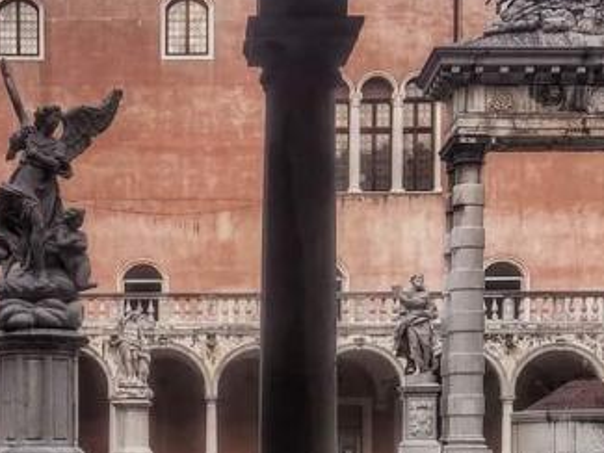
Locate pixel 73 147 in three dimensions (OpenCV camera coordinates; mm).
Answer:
(-1835, -635, 11758)

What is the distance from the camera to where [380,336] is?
35.9 metres

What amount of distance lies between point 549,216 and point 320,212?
34232 millimetres

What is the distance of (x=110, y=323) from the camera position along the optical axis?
36463 mm

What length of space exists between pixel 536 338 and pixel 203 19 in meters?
12.8

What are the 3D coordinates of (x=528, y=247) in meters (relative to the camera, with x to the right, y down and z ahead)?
(6.12, 0.58, 39.49)

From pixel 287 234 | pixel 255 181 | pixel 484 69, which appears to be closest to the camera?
pixel 287 234

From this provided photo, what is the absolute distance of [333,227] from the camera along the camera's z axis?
241 inches

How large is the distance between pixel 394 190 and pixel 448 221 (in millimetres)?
16427

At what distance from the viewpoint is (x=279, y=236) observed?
5.97 metres

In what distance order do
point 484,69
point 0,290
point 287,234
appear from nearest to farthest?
point 287,234
point 0,290
point 484,69

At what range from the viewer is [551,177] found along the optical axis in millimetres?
39605

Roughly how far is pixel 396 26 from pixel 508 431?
11.6 metres

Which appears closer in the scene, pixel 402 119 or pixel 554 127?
pixel 554 127

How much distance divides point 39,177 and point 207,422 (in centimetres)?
2584

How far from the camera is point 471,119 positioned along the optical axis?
2203cm

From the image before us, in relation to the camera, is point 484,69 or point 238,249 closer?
point 484,69

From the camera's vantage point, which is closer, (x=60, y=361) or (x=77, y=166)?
(x=60, y=361)

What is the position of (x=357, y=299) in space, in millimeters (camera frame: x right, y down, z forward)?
(1385, 1822, 36385)

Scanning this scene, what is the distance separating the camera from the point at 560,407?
76.7 feet

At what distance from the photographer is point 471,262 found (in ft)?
74.0

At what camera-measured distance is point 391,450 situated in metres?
38.6

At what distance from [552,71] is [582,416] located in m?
5.52
